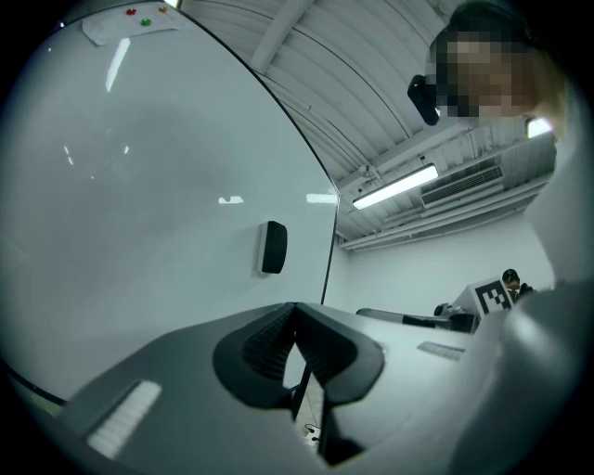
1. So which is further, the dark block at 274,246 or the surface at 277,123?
The surface at 277,123
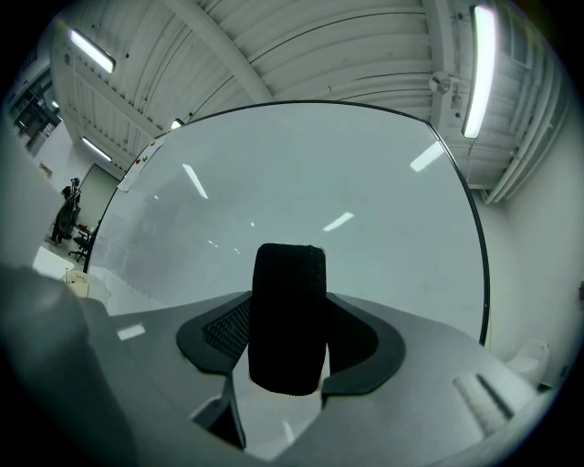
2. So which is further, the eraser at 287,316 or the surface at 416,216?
The surface at 416,216
